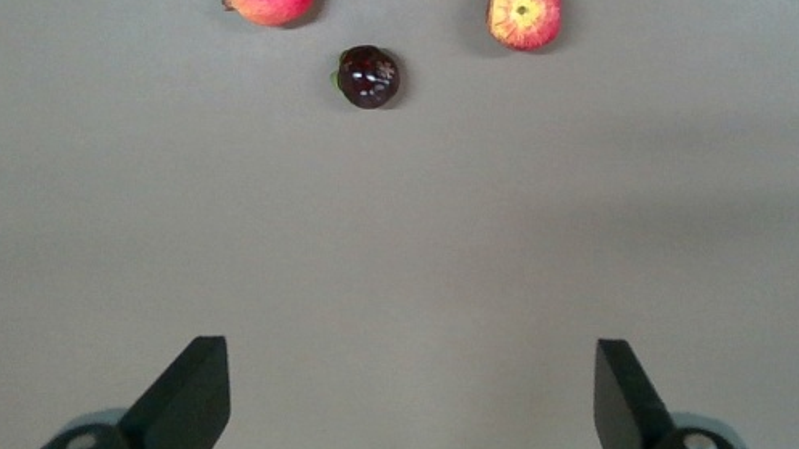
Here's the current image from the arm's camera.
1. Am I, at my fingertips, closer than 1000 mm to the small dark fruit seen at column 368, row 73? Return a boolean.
true
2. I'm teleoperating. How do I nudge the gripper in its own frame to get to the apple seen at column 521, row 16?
73 mm to the right / 133 mm up / 406 mm forward
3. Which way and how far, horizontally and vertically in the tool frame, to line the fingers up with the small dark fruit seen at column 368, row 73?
67 mm to the left / 83 mm up
